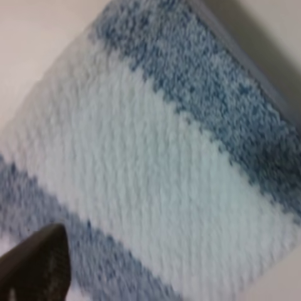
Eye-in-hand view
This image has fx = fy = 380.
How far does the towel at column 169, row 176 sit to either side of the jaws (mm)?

18mm left

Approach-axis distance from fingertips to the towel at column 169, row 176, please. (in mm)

103mm

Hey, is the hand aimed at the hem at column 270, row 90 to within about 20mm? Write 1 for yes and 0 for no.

0

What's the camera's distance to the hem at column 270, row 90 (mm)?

202mm

